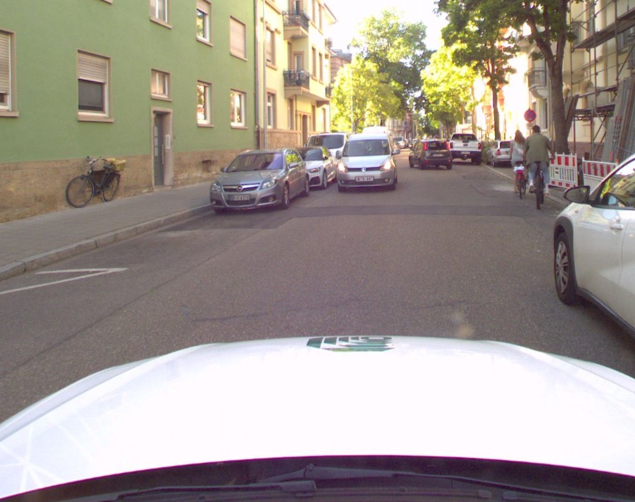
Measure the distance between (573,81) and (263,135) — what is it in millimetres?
14927

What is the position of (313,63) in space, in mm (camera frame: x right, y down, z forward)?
(-264, -11671, 31355)

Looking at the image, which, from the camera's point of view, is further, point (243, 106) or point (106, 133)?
point (243, 106)

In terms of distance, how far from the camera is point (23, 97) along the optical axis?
10.1m

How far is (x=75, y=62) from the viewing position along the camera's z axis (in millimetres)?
11461

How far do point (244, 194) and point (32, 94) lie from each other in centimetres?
473

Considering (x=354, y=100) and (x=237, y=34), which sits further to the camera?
(x=354, y=100)

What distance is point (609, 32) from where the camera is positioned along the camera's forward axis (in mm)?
16860

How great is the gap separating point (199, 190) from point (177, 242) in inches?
309

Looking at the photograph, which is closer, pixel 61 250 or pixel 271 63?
pixel 61 250

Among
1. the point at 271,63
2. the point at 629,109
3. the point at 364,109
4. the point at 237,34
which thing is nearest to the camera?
the point at 629,109

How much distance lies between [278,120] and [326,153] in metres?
10.2

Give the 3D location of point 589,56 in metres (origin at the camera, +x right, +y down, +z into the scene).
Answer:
(11.91, -8.26, 20.99)

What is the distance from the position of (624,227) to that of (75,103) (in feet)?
38.1

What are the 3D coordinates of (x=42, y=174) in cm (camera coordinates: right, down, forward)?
(-564, -158, 1088)

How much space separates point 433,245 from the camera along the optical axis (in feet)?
24.7

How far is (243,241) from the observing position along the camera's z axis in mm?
8503

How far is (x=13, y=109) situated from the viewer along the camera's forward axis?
1005 cm

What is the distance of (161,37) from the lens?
1497 centimetres

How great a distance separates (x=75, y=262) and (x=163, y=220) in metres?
3.35

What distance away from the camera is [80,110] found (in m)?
12.1

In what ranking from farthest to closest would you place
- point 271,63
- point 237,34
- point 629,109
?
point 271,63, point 237,34, point 629,109

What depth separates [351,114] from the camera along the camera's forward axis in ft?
194
